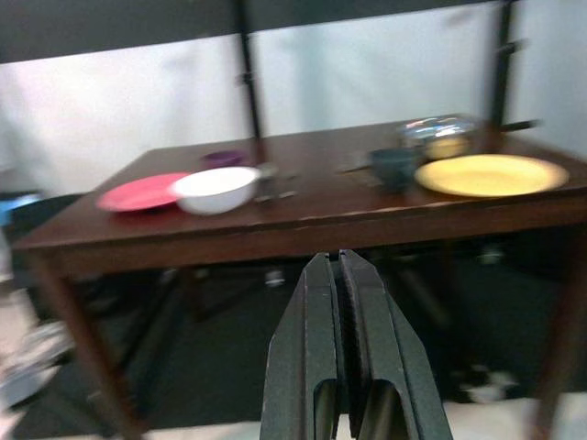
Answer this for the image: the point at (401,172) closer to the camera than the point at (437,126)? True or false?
True.
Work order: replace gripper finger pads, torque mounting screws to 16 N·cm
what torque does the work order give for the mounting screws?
16 N·cm
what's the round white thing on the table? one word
Bowl
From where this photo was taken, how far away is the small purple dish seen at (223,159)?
753 millimeters.
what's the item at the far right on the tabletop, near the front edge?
It's a yellow plate.
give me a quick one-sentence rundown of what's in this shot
A blurry wrist-camera view of a dark wooden table with colorful plates, bowls and a cup on it, with the gripper in the foreground.
